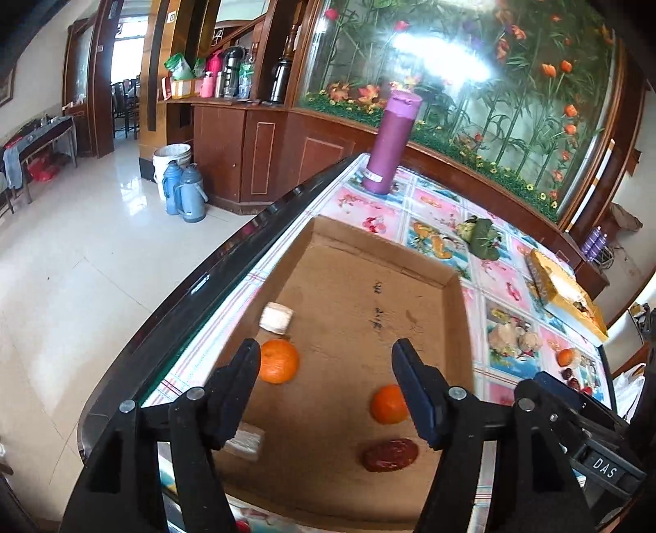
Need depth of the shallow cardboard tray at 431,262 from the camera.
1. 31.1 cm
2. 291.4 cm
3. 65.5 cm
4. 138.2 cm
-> 1
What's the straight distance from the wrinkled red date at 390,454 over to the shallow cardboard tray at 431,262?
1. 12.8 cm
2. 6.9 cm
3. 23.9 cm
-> 3
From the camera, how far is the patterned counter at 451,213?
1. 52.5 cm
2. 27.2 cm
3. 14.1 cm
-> 1
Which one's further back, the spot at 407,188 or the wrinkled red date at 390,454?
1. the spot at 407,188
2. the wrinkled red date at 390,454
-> 1
